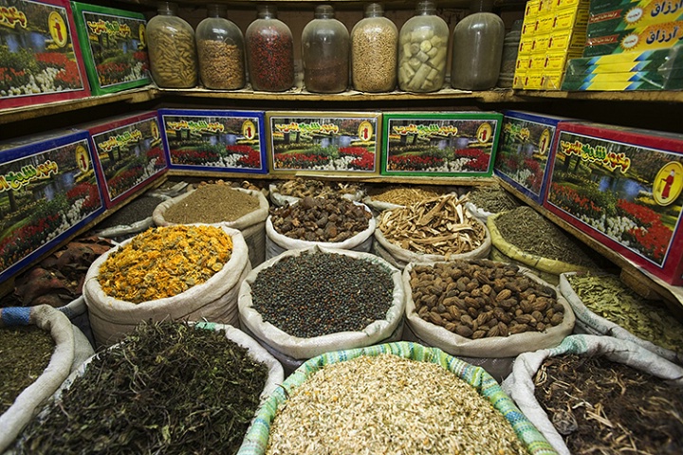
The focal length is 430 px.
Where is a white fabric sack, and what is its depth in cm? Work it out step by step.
Pixel: (492, 341)
Edges: (407, 322), (566, 336)
Span in pixels = sqrt((566 - 407)**2 + (336 - 322)**2) = 160 px
Actual span ~ 39.1 cm
Depth = focal length * actual span / span in pixels = 430 * 39.1 / 160 = 105.1 cm
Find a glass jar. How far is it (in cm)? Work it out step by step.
Pixel: (325, 52)
Edges: (323, 5), (326, 92)
Span in pixels = sqrt((326 - 323)**2 + (92 - 5)**2) = 87 px
Actual span ~ 33.0 cm
Depth = focal length * actual span / span in pixels = 430 * 33.0 / 87 = 163.1 cm
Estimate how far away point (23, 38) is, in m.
1.126
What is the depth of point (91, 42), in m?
1.380
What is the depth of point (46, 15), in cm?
120.0
